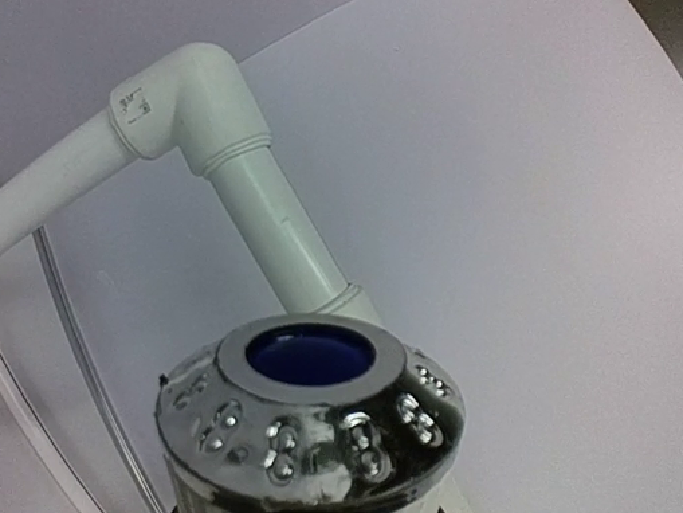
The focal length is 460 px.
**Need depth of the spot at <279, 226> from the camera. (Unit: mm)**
162 mm.

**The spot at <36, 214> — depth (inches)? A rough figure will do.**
7 in.

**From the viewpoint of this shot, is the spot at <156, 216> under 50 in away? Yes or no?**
Yes.

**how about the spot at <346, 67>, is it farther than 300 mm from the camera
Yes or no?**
Yes.

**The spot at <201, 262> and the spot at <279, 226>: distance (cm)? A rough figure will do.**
44 cm.

